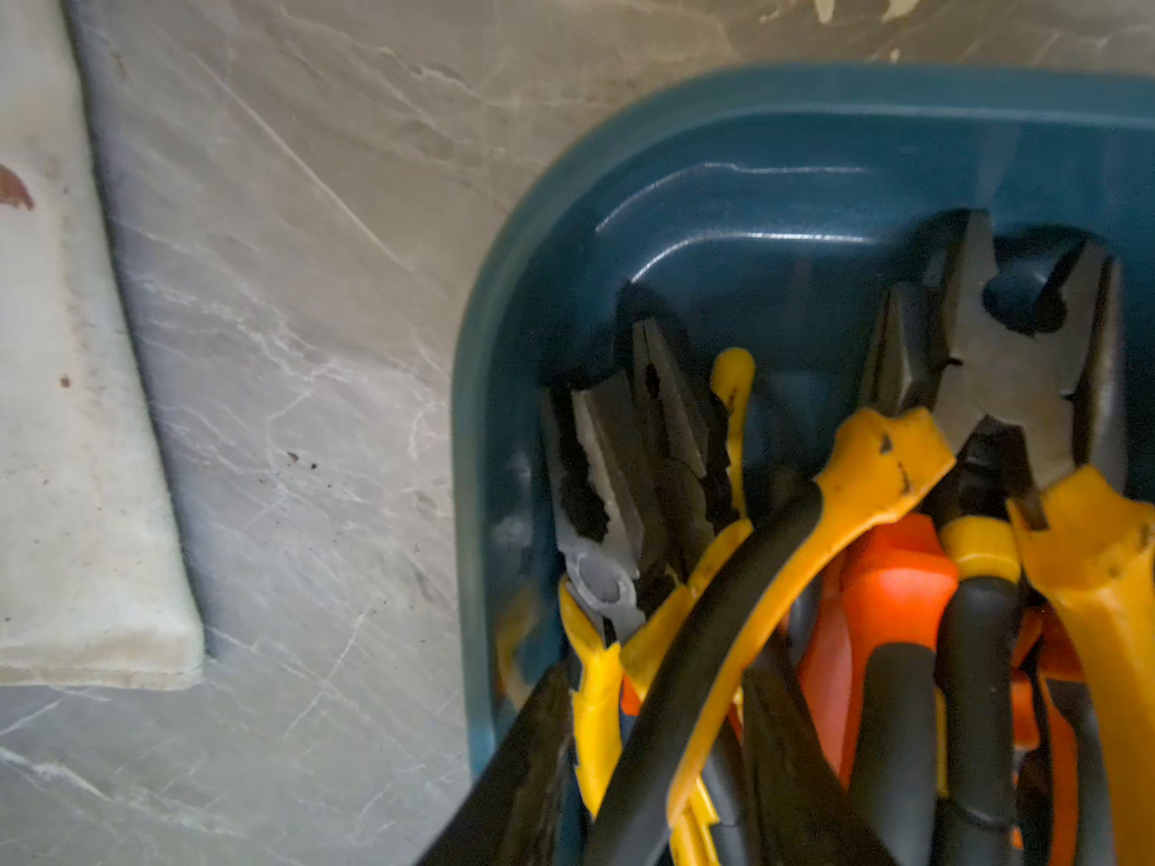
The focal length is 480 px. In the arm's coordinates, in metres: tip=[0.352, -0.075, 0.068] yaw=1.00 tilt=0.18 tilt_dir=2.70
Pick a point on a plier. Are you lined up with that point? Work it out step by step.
Plier: pixel (1007, 389)
Going straight down, the gripper lands at: (650, 633)
Offset right in the image ≈ 0.077 m
Offset up in the image ≈ 0.051 m
Image right, in the arm's axes = (cos(yaw), sin(yaw)) = (cos(1.00), sin(1.00)) = (0.540, 0.841)
Image up, in the arm's axes = (-sin(yaw), cos(yaw)) = (-0.841, 0.540)
Move = offset right × image right + offset up × image up = 0.077 × (0.540, 0.841) + 0.051 × (-0.841, 0.540) = (-0.001, 0.092) m
Goal = tip + move = (0.352, -0.075) + (-0.001, 0.092) = (0.351, 0.017) m
Distance to move = √((-0.001)² + 0.092²) = 0.092 m
Lined up (within 0.02 m)? 0.092 ≥ 0.02, so no
